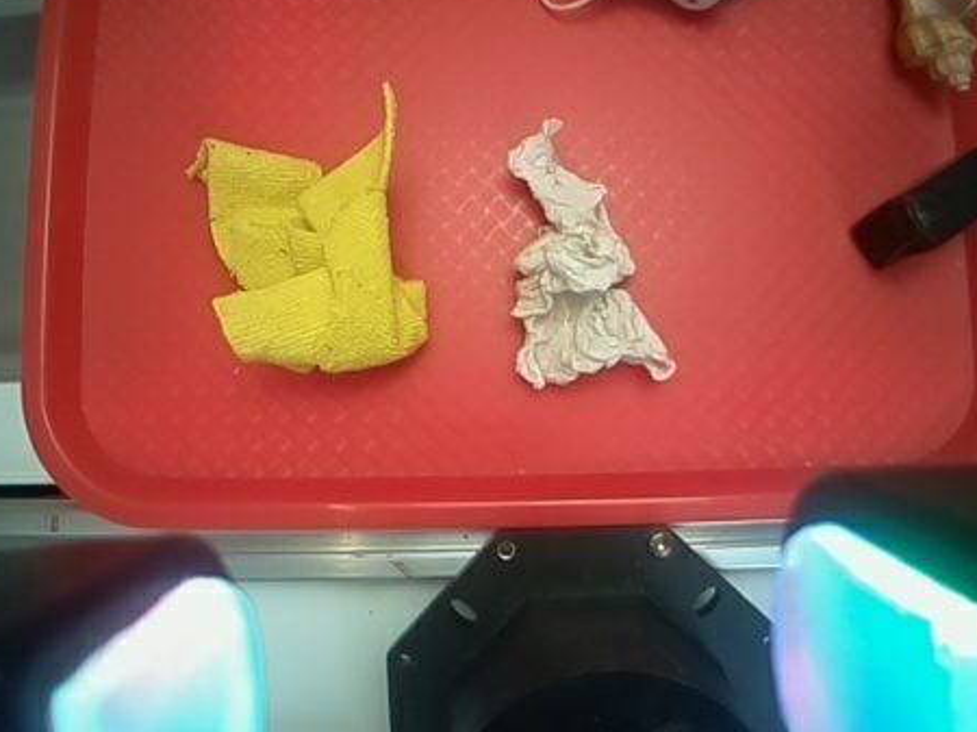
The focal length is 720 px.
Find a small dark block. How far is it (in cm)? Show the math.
Pixel: (939, 205)
Opposite edges: (920, 181), (954, 237)
Size in pixels = √((954 − 920)² + (237 − 181)²) = 66 px
Physical size ≈ 2.4 cm
Depth = focal length × physical size / size in pixels = 720 × 2.4 / 66 = 26.2 cm
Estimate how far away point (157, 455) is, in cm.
28.6
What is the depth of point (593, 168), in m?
0.301
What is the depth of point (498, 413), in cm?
29.2
